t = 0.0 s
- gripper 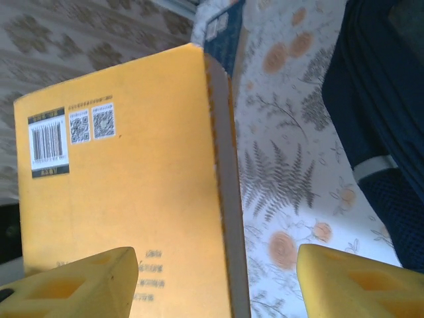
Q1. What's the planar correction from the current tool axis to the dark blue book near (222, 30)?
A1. right by 1.6cm, then up by 8.5cm

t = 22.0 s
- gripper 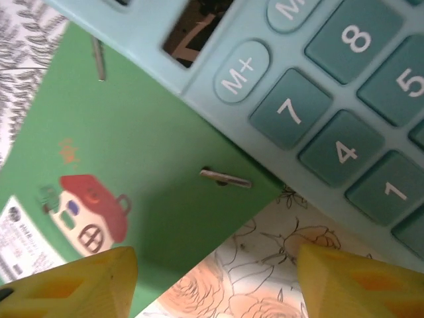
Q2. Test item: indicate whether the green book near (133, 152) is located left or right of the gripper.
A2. left

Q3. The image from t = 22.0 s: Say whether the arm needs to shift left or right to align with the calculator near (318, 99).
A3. right

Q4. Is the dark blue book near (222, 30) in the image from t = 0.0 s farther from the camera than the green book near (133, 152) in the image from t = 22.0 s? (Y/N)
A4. Y

